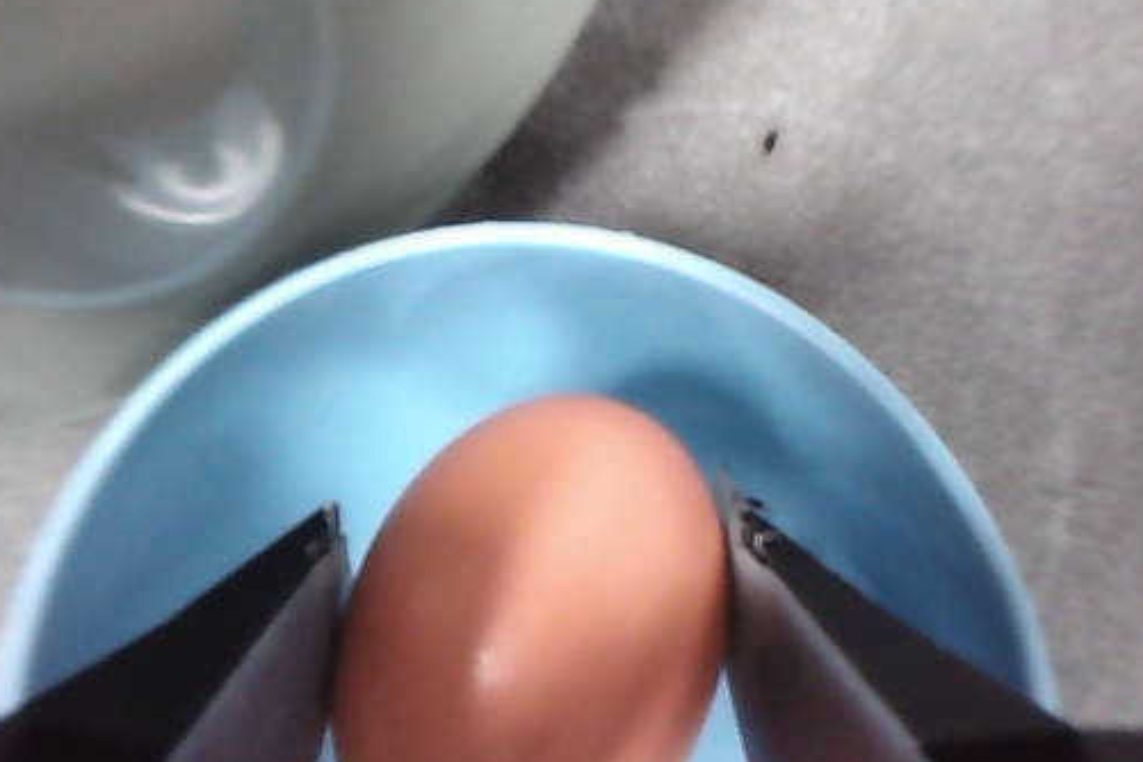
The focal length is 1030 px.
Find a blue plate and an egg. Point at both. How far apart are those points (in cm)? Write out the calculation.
Blue plate: pixel (311, 398), depth ≈ 14.5 cm
Egg: pixel (539, 619), depth ≈ 10.0 cm
Difference in the image plane ≈ 3.7 cm
Depth difference = 14.5 - 10.0 = 4.5 cm
Distance = √(difference in the image plane² + depth difference²) = √(3.7² + 4.5²) = 5.8 cm
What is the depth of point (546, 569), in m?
0.103
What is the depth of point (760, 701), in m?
0.112
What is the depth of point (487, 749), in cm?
9.4
